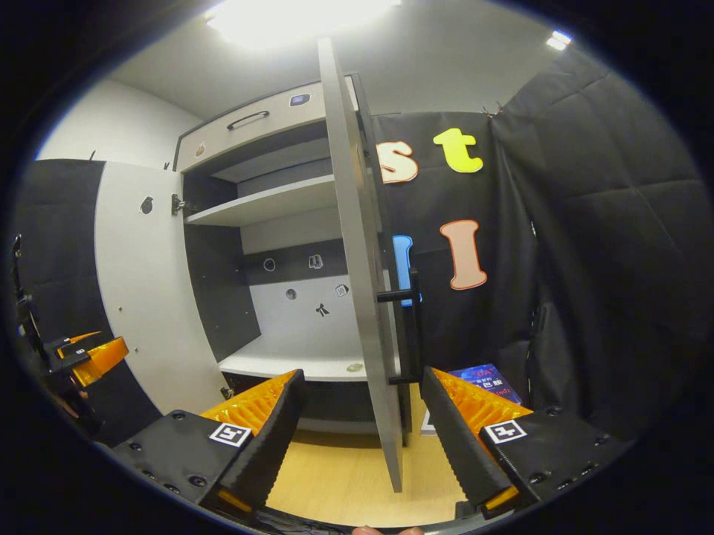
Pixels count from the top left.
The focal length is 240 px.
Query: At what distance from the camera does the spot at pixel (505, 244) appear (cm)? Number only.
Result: 85.8
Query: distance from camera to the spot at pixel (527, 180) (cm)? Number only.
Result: 71.1
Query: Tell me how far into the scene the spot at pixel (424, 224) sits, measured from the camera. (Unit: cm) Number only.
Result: 89.9
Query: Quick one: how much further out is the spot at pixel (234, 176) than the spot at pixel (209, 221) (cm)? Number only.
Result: 8.0
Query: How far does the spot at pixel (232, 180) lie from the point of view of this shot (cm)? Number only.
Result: 60.9
